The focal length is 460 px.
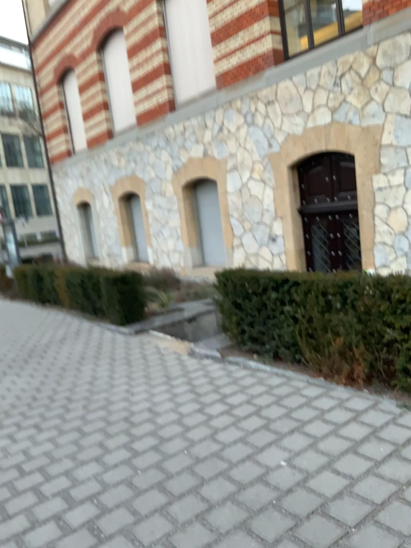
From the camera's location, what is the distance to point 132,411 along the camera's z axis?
11.5ft

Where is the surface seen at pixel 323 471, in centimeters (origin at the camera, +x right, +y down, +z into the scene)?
(61, 104, 236)

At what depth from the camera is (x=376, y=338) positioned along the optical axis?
10.7 ft

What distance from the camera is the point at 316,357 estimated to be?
3.74 metres

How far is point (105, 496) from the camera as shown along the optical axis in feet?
8.16

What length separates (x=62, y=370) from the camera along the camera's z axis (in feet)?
14.9

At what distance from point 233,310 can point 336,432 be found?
79.5 inches

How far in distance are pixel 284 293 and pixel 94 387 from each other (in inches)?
73.5

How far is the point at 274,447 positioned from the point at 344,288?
136cm

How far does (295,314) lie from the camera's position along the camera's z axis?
3902 mm

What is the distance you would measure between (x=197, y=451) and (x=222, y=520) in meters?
0.72

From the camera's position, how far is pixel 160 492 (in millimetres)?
2418

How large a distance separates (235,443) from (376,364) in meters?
1.23

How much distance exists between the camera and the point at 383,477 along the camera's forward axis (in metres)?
2.25

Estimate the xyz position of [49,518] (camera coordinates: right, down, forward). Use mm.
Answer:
(-798, 1285, 2361)

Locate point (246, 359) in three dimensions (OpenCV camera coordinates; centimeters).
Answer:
(40, 87, 438)

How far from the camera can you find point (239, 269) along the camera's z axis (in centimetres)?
448
